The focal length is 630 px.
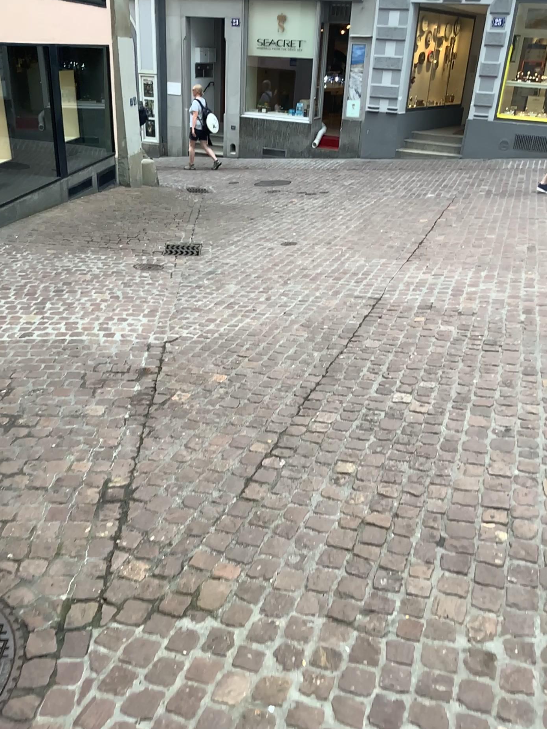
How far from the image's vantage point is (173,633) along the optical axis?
6.30 feet

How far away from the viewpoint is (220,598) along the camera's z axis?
6.72ft

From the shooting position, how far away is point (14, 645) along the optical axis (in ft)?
6.18

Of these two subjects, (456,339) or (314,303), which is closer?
(456,339)

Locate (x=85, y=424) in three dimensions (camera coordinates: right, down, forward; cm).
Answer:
(-94, 30, 314)

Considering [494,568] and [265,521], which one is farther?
[265,521]

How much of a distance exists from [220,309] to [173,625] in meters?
3.05

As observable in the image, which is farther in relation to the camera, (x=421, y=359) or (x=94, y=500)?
(x=421, y=359)

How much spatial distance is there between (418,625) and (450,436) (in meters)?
1.17

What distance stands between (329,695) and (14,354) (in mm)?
3009

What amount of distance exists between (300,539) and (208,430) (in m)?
0.94

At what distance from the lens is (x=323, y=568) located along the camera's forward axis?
7.05 ft

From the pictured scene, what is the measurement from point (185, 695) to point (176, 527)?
0.75 m

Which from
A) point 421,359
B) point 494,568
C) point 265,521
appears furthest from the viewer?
point 421,359

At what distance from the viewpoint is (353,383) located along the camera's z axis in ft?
11.5

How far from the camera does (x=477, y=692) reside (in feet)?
5.57

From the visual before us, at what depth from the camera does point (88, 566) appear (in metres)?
2.21

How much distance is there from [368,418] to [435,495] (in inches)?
27.3

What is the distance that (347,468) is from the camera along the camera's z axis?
2705 mm

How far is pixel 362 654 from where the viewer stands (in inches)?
71.1

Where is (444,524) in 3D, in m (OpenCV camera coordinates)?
(0.63, 0.59, 2.33)

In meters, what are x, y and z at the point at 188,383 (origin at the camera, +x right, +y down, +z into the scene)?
(-0.49, 0.11, 3.60)

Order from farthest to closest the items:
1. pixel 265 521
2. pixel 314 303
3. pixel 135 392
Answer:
pixel 314 303
pixel 135 392
pixel 265 521
